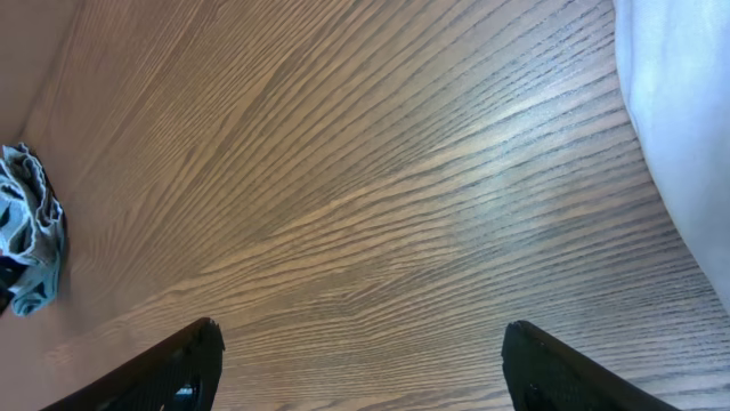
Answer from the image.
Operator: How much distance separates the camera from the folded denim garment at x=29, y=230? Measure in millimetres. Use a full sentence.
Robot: In camera coordinates, the folded denim garment at x=29, y=230 has a depth of 588 mm.
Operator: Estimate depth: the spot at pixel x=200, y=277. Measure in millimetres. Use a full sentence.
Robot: Seen from the camera, the spot at pixel x=200, y=277 lies at a depth of 426 mm.
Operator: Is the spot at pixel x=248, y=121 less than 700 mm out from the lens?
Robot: Yes
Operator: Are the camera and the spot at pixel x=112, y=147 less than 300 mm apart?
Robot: No
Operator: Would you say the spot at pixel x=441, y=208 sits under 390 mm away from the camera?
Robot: Yes
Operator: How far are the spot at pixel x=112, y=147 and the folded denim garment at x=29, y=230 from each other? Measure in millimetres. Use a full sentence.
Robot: The distance from the spot at pixel x=112, y=147 to the folded denim garment at x=29, y=230 is 257 mm.
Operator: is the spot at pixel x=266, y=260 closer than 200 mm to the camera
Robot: No
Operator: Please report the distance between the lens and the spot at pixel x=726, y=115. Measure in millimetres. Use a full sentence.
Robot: By my estimate, the spot at pixel x=726, y=115 is 146 mm from the camera.
